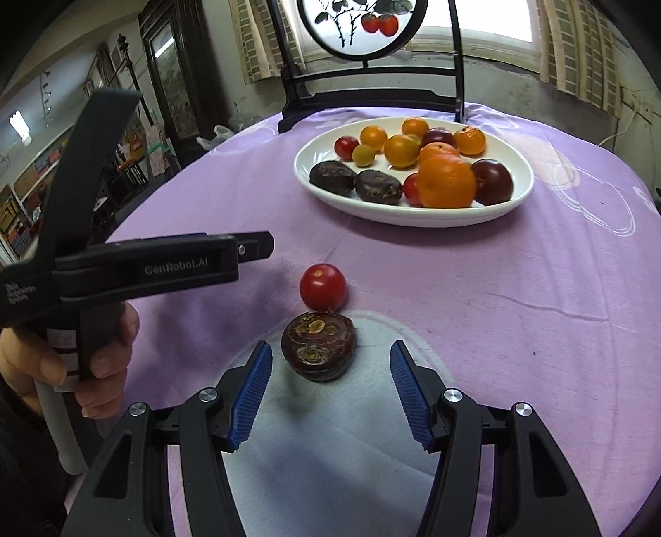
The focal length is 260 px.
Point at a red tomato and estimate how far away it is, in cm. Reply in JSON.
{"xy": [322, 288], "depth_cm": 14.6}
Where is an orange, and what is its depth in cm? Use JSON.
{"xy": [446, 181], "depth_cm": 14.6}
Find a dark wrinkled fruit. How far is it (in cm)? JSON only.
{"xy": [317, 343], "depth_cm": 12.8}
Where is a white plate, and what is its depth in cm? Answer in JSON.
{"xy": [317, 150], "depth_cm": 28.2}
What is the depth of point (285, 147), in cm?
36.2
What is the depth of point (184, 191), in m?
0.342
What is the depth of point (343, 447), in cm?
11.0
